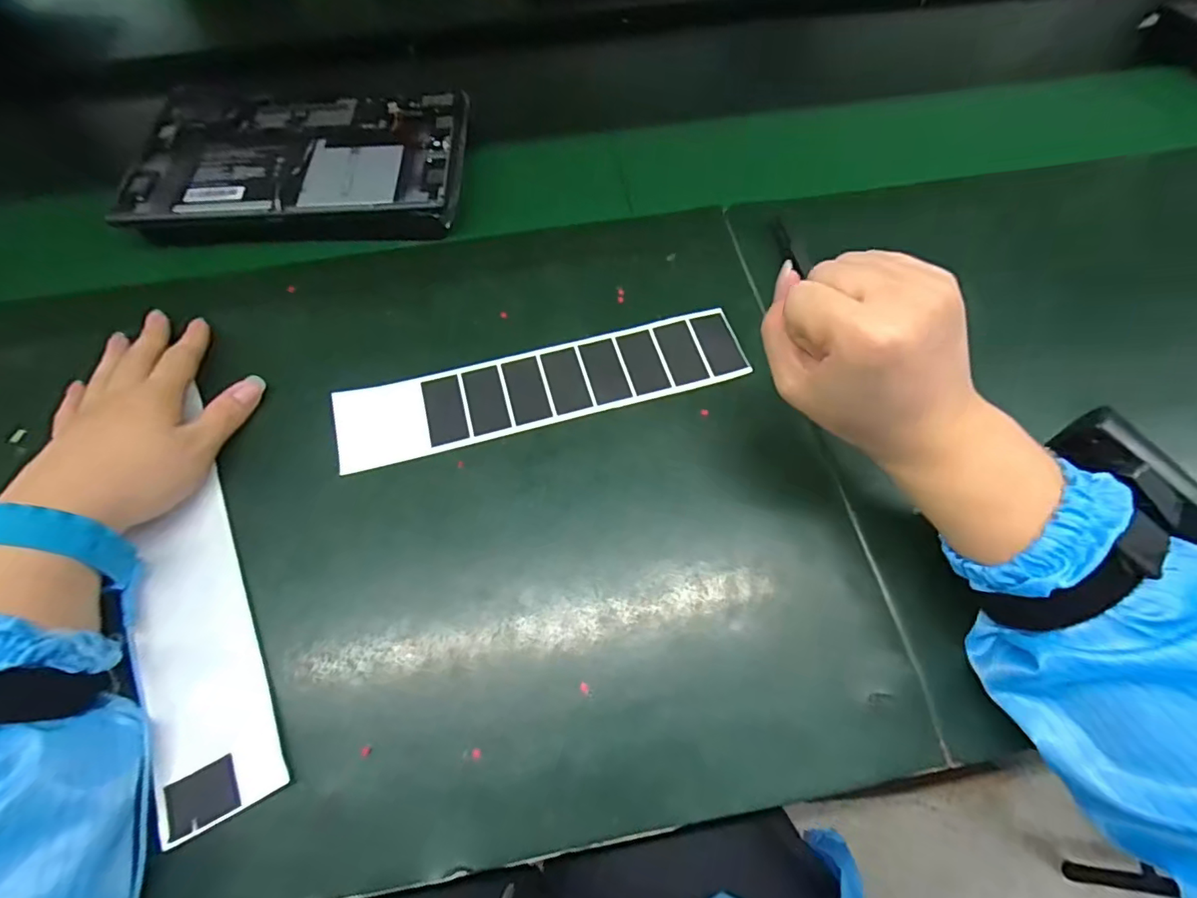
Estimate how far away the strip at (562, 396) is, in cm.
34.9
